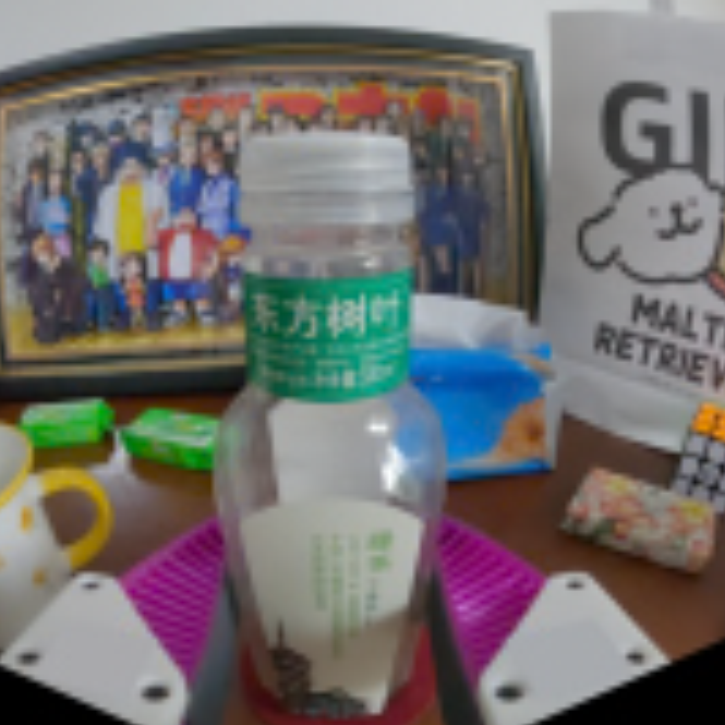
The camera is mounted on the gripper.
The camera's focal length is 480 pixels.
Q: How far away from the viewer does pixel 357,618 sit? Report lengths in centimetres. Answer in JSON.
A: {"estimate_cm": 11.0}
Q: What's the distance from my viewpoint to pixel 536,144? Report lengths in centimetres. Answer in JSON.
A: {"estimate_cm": 42.8}
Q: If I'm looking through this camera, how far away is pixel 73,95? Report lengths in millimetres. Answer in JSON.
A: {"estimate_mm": 346}
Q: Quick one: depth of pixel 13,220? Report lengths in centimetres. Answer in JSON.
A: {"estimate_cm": 35.9}
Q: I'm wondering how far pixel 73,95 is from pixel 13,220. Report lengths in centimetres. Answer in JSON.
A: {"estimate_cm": 13.9}
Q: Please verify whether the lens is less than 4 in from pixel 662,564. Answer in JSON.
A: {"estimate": false}
